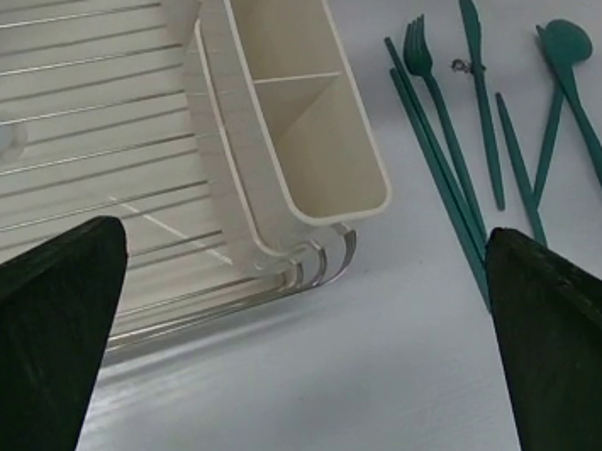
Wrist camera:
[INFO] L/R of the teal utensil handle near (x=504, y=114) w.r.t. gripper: right
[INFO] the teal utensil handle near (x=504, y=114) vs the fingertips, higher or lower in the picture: higher
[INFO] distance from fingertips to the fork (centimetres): 37.1
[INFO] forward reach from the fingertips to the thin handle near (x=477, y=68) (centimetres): 30.0
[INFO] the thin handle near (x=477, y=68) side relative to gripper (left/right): right
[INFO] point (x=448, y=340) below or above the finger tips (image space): below
